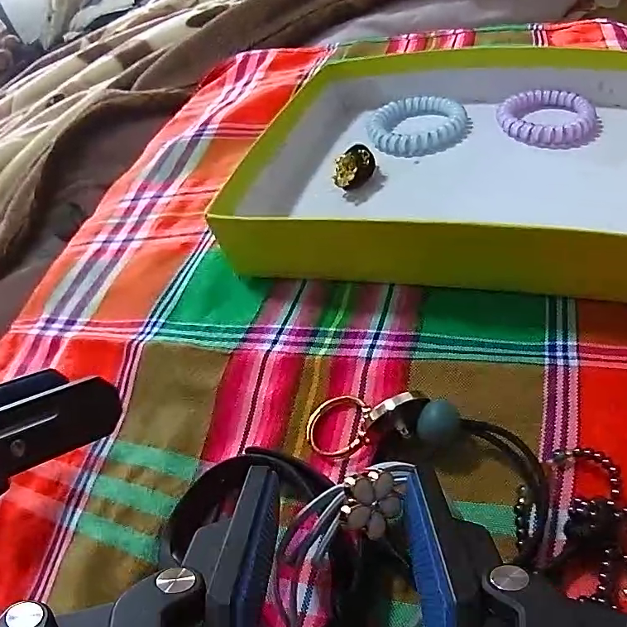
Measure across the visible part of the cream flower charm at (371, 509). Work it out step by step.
Real span ≈ 1.6 cm
Edge pixels: (368, 536), (376, 469)
Apparent span = √((376 − 368)² + (536 − 469)²) = 67 px
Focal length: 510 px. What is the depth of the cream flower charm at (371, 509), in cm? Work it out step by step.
Depth = focal length × real span ÷ apparent span = 510 × 1.6 ÷ 67 = 12.2 cm
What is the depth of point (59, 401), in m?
0.129
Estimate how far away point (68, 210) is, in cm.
44.9
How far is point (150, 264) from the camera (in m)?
0.239
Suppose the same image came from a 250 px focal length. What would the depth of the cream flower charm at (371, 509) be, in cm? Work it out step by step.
Depth = focal length × real span ÷ apparent span = 250 × 1.6 ÷ 67 = 6.0 cm
